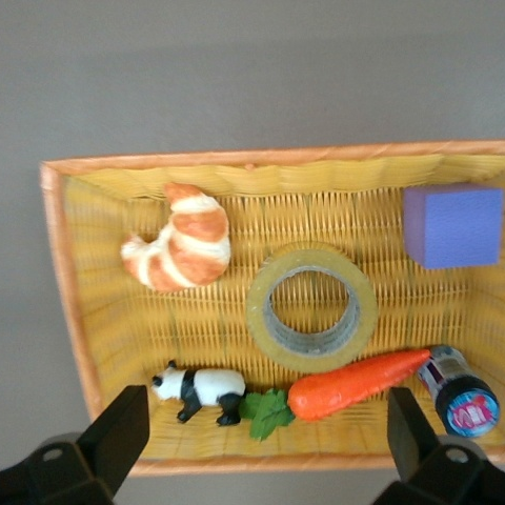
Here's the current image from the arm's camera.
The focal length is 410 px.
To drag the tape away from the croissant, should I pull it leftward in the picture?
no

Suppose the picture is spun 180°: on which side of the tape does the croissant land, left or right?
right

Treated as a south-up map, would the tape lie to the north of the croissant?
yes

